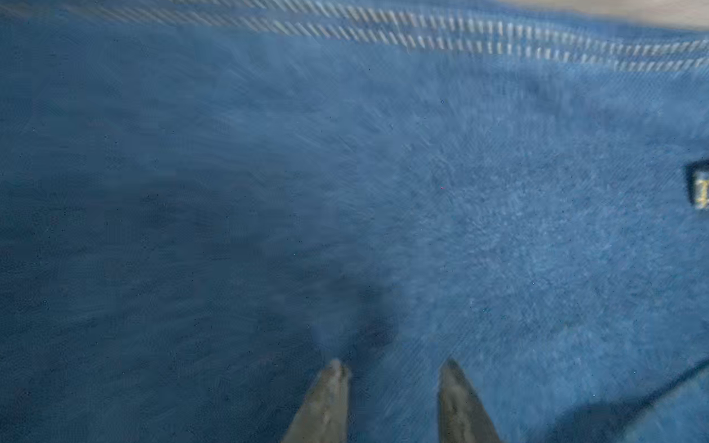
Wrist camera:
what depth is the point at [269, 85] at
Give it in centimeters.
11.1 centimeters
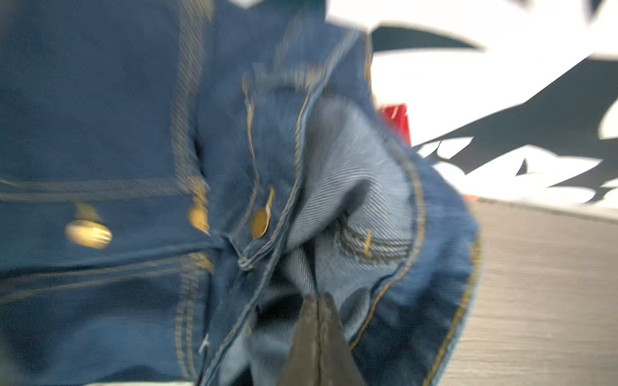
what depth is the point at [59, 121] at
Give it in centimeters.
13.6 centimeters
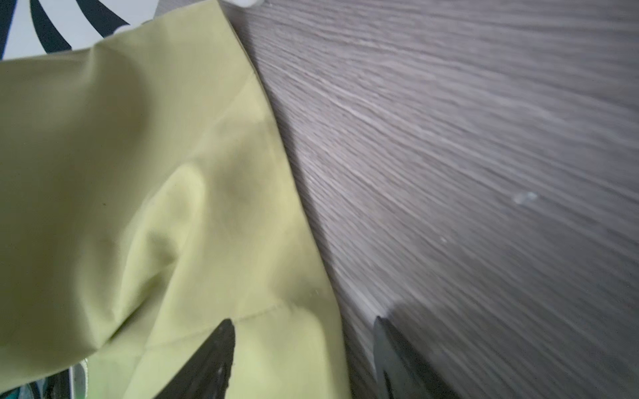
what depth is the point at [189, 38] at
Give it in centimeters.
16.6 centimeters
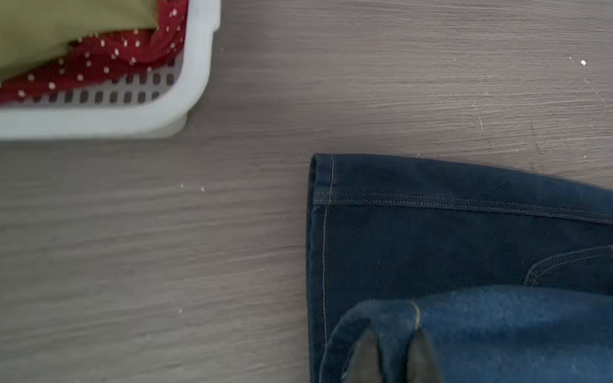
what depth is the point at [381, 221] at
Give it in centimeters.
29.4 centimeters
